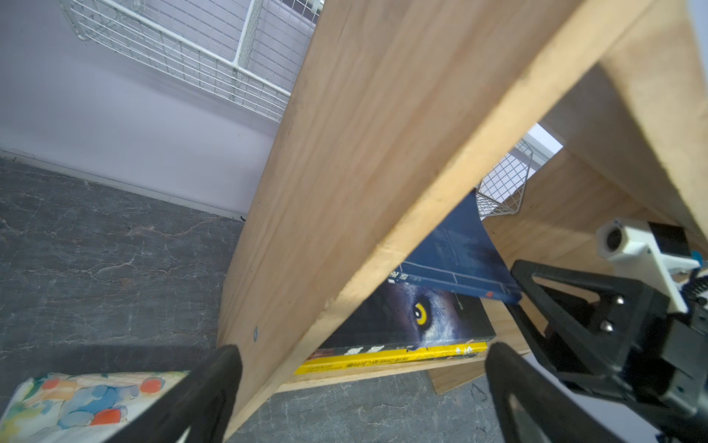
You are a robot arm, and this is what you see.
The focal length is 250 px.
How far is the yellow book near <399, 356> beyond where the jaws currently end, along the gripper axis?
0.067 m
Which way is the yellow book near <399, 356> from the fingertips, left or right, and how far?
0.034 m to the right
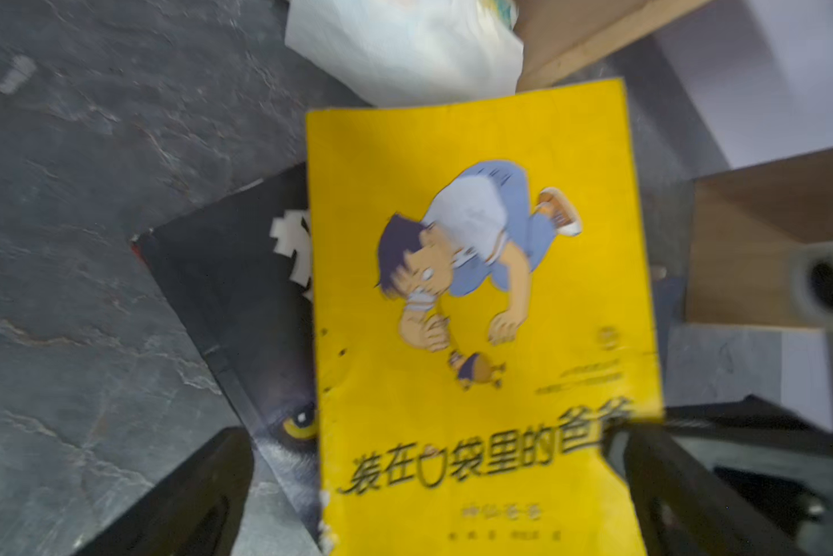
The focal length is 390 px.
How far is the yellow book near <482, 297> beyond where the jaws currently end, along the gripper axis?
0.075 m
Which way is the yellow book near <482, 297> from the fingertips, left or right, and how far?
0.024 m to the right
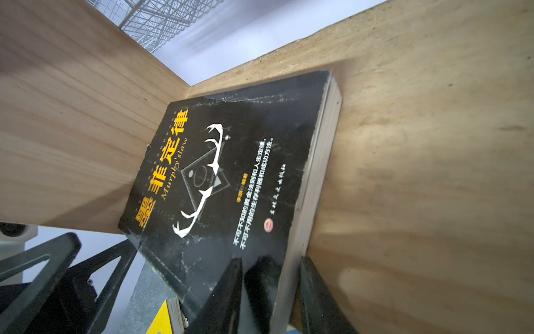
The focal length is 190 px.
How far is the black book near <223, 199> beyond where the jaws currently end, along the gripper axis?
0.040 m
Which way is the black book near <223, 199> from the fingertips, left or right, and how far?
0.030 m to the left
